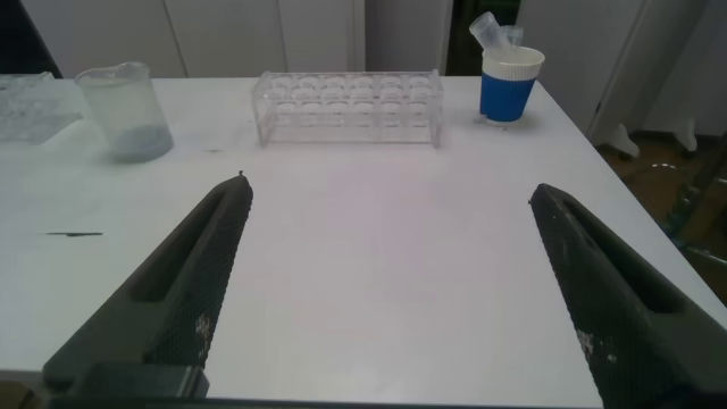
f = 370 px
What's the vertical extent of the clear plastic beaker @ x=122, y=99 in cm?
Its top is 10.4 cm up.

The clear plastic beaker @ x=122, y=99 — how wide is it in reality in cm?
7.2 cm wide.

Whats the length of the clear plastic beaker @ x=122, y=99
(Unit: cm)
11.8 cm end to end.

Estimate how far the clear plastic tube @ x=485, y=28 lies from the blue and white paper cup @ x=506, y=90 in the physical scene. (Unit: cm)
It's about 8.1 cm.

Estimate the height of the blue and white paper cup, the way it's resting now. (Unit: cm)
It's 8.4 cm tall.

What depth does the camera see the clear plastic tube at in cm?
Roughly 46.2 cm.

